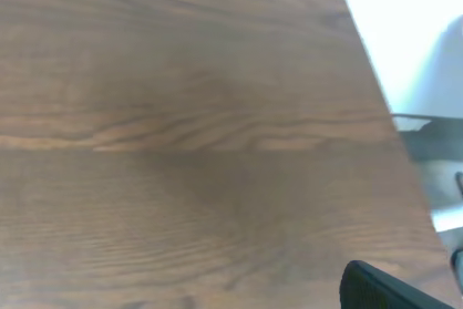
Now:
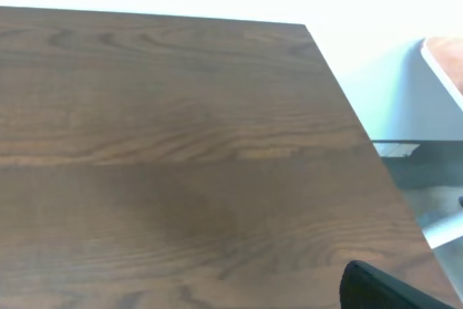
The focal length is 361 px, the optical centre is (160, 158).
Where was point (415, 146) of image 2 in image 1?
[427, 122]
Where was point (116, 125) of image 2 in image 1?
[121, 102]
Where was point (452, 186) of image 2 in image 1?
[451, 161]
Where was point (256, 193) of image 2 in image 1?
[273, 191]
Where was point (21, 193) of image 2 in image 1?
[9, 182]
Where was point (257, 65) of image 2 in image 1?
[285, 35]
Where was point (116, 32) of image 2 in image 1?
out of view
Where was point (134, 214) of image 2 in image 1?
[138, 211]
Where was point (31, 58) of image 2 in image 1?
[23, 10]
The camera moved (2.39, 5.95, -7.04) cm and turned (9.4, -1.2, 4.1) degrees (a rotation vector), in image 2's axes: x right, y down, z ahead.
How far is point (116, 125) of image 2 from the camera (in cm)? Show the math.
In image 1: (121, 102)
Lens distortion: small
Without the rotation = (121, 102) rotated by (-9.4, 1.2, -4.1) degrees = (127, 164)
Parallax in y = 164 - 125 = 39 px
Pixels from centre = 164 - 158 = 6 px
Depth = (focal length × move down - pixels from centre × move ahead) / parallax = (361 × 5.95 - 6 × (-7.04)) / 39 = (2147.95 - (-42.24)) / 39 = 2190.19 / 39 = 56.2 cm
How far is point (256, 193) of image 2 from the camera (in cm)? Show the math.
In image 1: (273, 191)
Lens distortion: small
Without the rotation = (273, 191) rotated by (-9.4, 1.2, -4.1) degrees = (289, 244)
Parallax in y = 244 - 193 = 51 px
Pixels from centre = 244 - 158 = 86 px
Depth = (focal length × move down - pixels from centre × move ahead) / parallax = (361 × 5.95 - 86 × (-7.04)) / 51 = (2147.95 - (-605.44)) / 51 = 2753.39 / 51 = 54.0 cm
